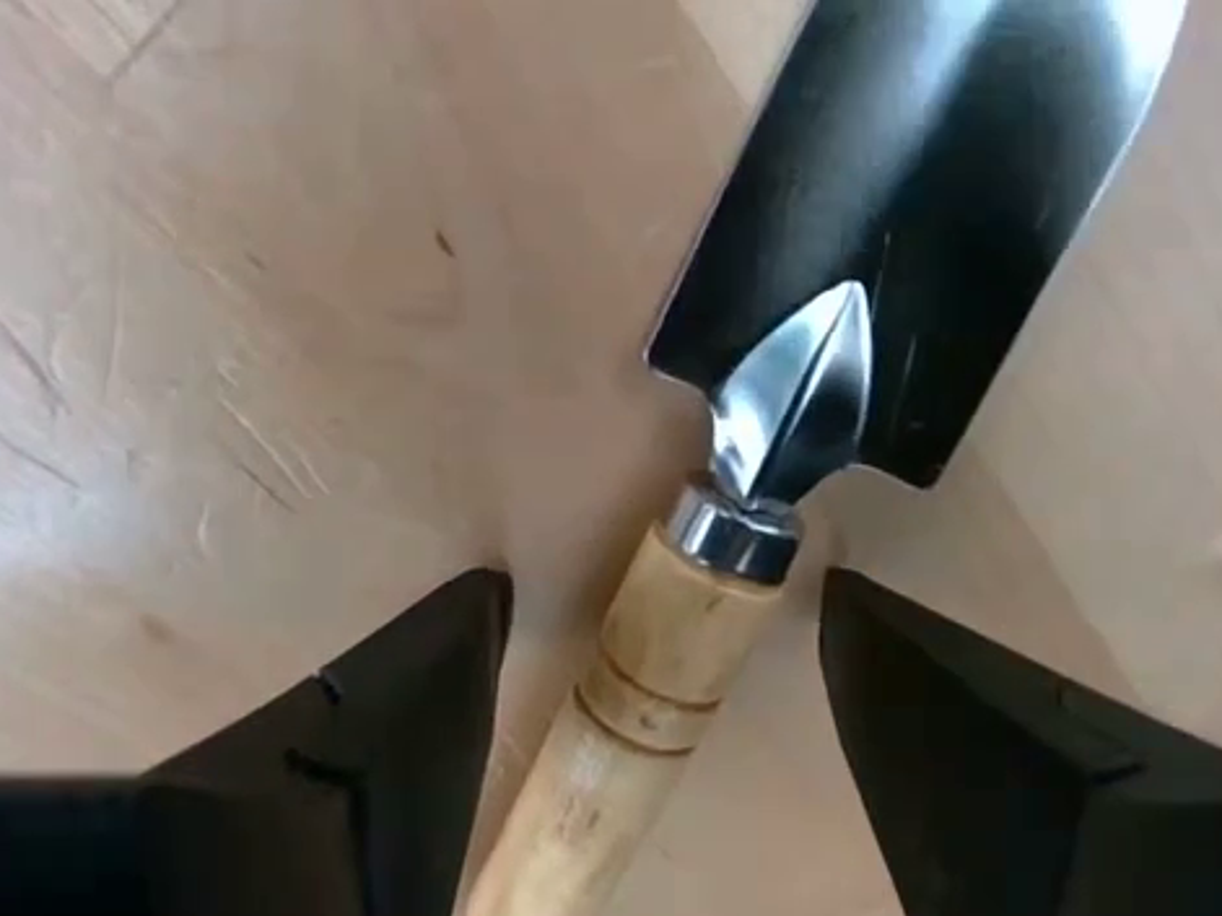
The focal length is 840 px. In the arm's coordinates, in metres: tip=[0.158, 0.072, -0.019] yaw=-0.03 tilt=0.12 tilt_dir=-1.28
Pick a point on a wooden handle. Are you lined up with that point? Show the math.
Wooden handle: at (631, 727)
Where the gripper would land: (668, 605)
Gap right in the picture ≈ -0.006 m
Gap up in the picture ≈ -0.002 m
Picture right, in the arm's axes = (cos(yaw), sin(yaw)) = (cos(-0.03), sin(-0.03)) = (1.000, -0.030)
Picture up, in the arm's axes = (-sin(yaw), cos(yaw)) = (0.030, 1.000)
Move = gap right × picture right + gap up × picture up = -0.006 × (1.000, -0.030) + (-0.002) × (0.030, 1.000) = (-0.006, -0.002) m
Goal = tip + move = (0.158, 0.072) + (-0.006, -0.002) = (0.152, 0.070) m
Length of the move = √((-0.006)² + (-0.002)²) = 0.006 m
Lined up (within 0.02 m)? 0.006 < 0.02, so yes
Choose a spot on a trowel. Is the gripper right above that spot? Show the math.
Trowel: at (901, 234)
Where the gripper would land: (668, 605)
Gap right in the picture ≈ 0.019 m
Gap up in the picture ≈ 0.050 m
Picture right, in the arm's axes = (cos(yaw), sin(yaw)) = (cos(-0.03), sin(-0.03)) = (1.000, -0.030)
Picture up, in the arm's axes = (-sin(yaw), cos(yaw)) = (0.030, 1.000)
Move = gap right × picture right + gap up × picture up = 0.019 × (1.000, -0.030) + 0.050 × (0.030, 1.000) = (0.021, 0.049) m
Goal = tip + move = (0.158, 0.072) + (0.021, 0.049) = (0.179, 0.121) m
Length of the move = √(0.021² + 0.049²) = 0.053 m
Lined up (within 0.02 m)? 0.053 ≥ 0.02, so no
